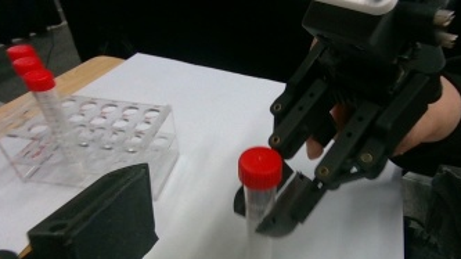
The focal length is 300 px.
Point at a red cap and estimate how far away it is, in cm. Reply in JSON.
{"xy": [260, 159], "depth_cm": 14.4}
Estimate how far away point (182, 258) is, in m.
0.278
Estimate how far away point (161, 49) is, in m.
1.248
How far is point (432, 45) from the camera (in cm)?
15.0
